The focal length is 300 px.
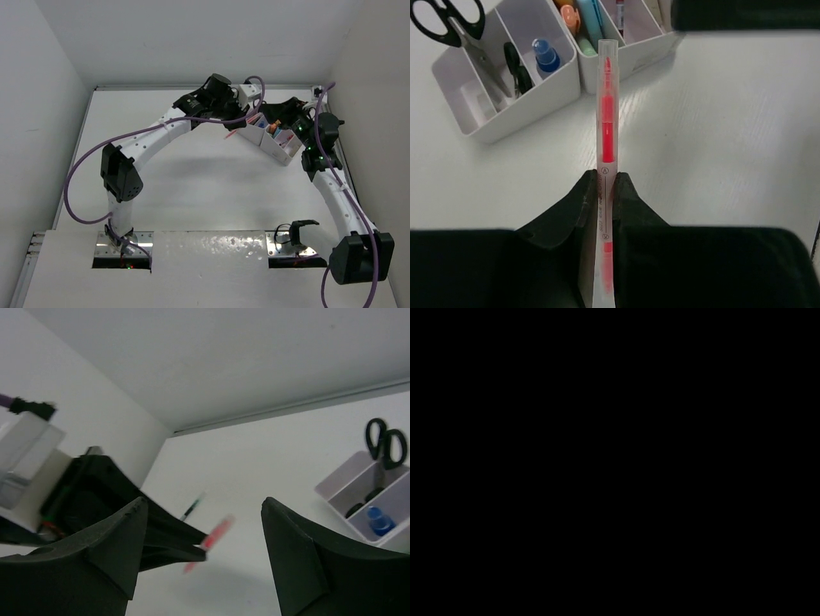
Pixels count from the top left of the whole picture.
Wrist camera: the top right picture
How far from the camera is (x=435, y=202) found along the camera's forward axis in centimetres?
38.1

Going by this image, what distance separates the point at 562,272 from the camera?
57 millimetres

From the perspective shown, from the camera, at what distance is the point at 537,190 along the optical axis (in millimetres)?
390

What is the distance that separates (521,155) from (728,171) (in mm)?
277

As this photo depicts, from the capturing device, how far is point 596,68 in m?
0.31

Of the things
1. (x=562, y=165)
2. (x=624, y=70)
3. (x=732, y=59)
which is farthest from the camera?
(x=732, y=59)

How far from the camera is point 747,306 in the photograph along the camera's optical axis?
0.097ft

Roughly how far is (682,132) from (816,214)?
21.4 cm

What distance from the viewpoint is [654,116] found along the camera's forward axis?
409mm

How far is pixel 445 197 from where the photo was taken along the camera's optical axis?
38.2 cm

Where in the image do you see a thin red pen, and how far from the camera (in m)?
[607,122], 0.139 m

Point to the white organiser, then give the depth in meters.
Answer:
(515, 118), 0.348 meters

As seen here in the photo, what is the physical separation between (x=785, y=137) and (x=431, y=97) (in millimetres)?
483

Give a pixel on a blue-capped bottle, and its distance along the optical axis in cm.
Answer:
[544, 54], 28.0 cm

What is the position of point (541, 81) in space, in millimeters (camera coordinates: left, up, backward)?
(73, 72, -298)

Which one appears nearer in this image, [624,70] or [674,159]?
[624,70]

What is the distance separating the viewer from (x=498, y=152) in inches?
15.42

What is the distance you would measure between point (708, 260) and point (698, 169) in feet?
1.27

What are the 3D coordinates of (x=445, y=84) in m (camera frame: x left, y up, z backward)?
(0.190, 0.078, -0.336)

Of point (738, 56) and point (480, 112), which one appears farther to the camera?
point (738, 56)
